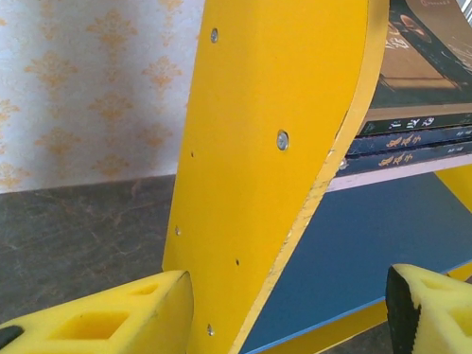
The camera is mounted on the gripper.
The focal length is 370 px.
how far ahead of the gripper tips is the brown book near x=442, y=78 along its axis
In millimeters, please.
~182 millimeters
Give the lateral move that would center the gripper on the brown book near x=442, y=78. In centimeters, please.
Right: 10.2 centimeters
